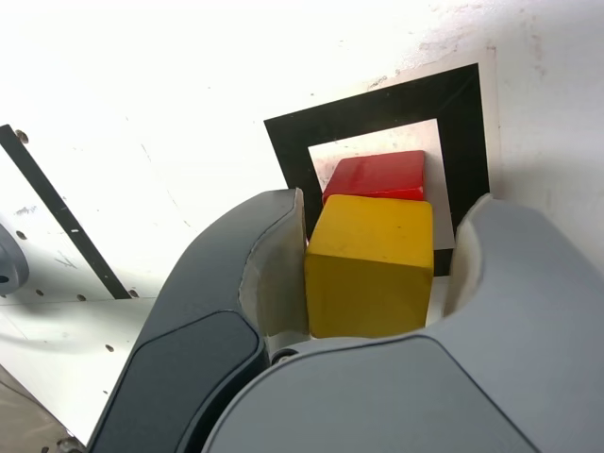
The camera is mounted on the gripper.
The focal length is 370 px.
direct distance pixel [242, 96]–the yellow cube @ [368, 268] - 11.2 centimeters
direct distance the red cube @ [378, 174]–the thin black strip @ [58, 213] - 23.9 centimeters
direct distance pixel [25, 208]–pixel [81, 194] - 6.3 centimeters
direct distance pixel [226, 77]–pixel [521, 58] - 12.6 centimeters
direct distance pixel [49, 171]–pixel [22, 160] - 2.2 centimeters
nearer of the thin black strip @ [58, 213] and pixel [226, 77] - Pixel [226, 77]
